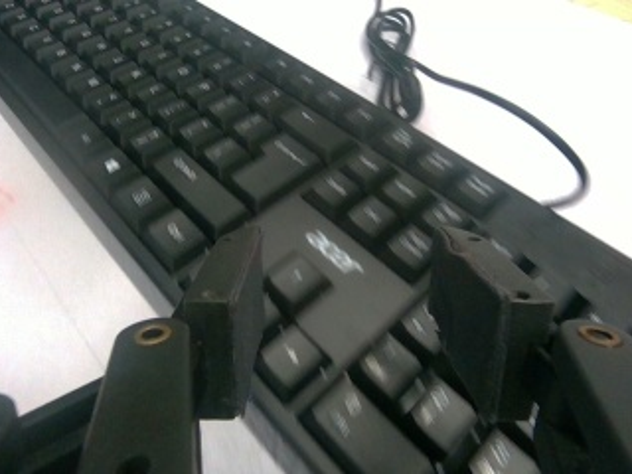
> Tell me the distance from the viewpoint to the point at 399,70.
9.2in.
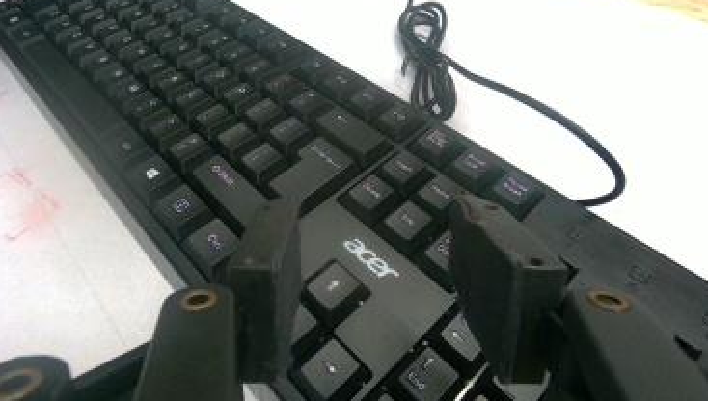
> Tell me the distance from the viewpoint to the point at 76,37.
9.5in.
